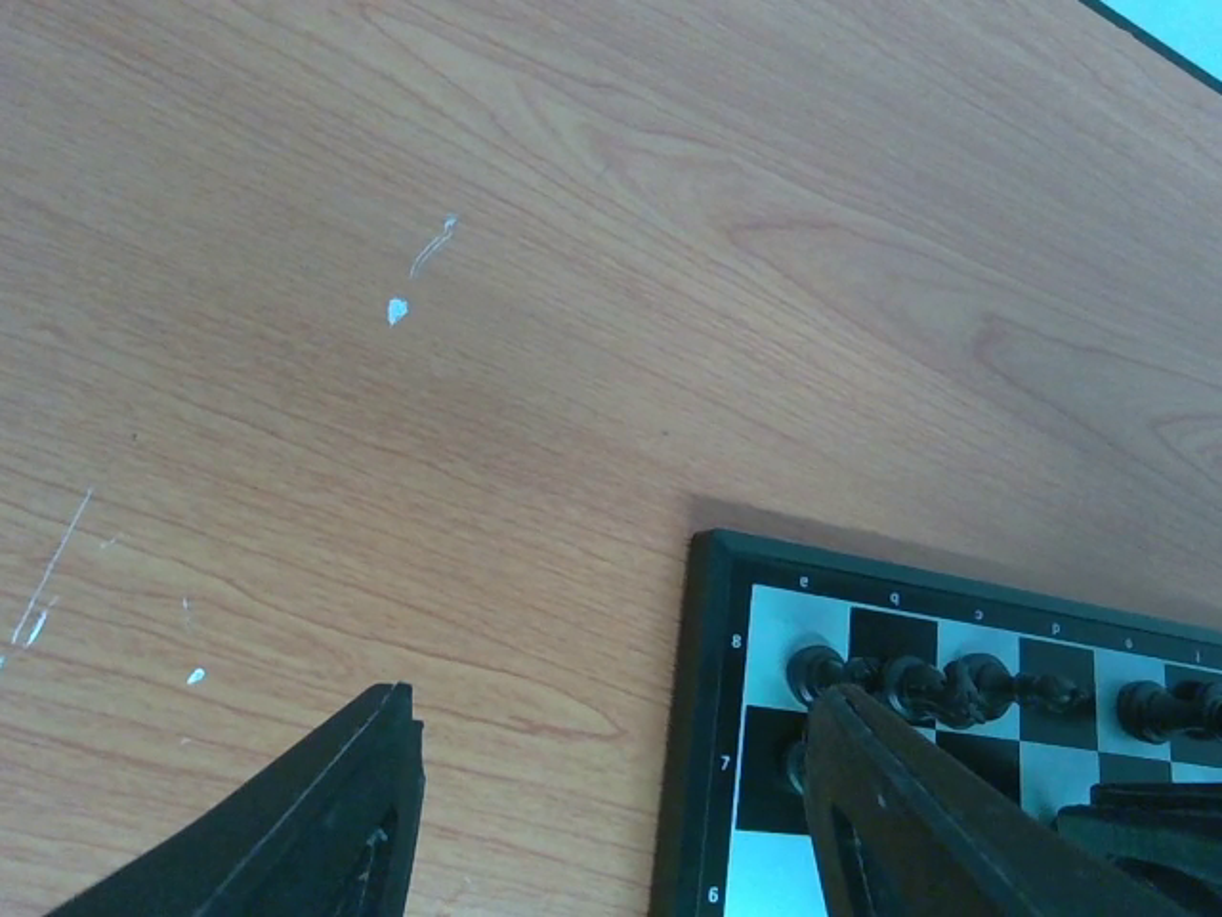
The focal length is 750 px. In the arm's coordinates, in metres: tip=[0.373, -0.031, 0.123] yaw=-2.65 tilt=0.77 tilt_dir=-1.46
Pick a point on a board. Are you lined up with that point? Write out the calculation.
Board: pixel (736, 854)
Going straight down, the gripper lands at: (475, 698)
Gap right in the picture: about 0.066 m
Gap up in the picture: about -0.039 m
Picture right, in the arm's axes = (cos(yaw), sin(yaw)) = (cos(-2.65), sin(-2.65)) = (-0.882, -0.472)
Picture up, in the arm's axes = (-sin(yaw), cos(yaw)) = (0.472, -0.882)
Move = gap right * picture right + gap up * picture up = 0.066 * (-0.882, -0.472) + (-0.039) * (0.472, -0.882) = (-0.077, 0.003) m
Goal = tip + move = (0.373, -0.031) + (-0.077, 0.003) = (0.296, -0.028) m
Length of the move = sqrt((-0.077)^2 + 0.003^2) = 0.077 m
Lined up (within 0.02 m)? 0.077 >= 0.02, so no
